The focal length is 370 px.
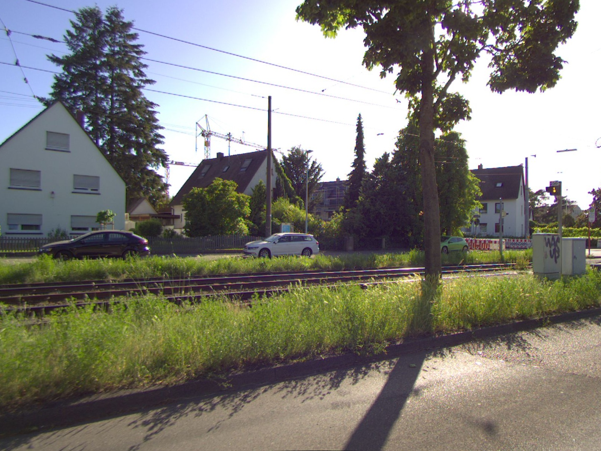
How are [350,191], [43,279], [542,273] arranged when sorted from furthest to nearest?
[350,191]
[43,279]
[542,273]

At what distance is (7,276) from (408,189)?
30.7 metres

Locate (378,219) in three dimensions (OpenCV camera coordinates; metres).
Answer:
(6.47, -0.50, 30.10)

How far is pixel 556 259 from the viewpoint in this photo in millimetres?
9564

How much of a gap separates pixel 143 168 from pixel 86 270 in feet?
127

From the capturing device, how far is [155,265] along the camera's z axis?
1218cm

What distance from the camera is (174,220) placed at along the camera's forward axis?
4288cm

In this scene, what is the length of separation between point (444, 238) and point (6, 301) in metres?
27.6

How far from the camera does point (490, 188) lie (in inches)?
2031

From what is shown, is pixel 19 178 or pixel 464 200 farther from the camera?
pixel 464 200

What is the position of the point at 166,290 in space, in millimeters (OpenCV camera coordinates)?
(-3331, 1574, 9451)

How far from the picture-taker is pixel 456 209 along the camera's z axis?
109ft

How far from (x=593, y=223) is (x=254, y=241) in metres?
59.8

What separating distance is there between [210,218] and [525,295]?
2198cm

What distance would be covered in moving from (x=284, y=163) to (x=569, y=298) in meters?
44.4

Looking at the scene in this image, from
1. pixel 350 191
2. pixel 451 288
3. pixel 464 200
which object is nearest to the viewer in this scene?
pixel 451 288

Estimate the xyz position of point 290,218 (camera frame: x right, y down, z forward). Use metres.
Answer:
(-0.82, -0.56, 30.80)

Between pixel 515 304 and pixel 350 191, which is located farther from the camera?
pixel 350 191

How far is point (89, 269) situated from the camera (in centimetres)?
1134

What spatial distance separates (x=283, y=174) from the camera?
137 ft

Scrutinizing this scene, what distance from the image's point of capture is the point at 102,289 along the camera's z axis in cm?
897

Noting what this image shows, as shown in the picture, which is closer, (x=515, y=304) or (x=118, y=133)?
(x=515, y=304)

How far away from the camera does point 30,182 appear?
25151 mm
